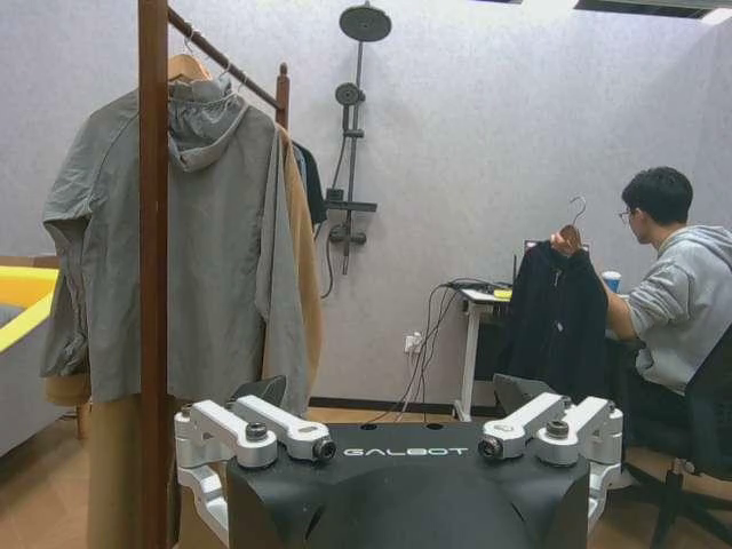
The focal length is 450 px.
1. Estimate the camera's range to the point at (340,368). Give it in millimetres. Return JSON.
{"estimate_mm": 2454}
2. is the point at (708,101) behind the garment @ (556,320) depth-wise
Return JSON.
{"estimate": true}
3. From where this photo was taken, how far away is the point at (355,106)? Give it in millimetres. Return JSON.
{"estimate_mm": 2254}
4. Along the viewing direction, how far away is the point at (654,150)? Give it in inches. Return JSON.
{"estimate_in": 92.5}
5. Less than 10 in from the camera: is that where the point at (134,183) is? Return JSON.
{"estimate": false}
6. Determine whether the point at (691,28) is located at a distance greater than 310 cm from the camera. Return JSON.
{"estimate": false}
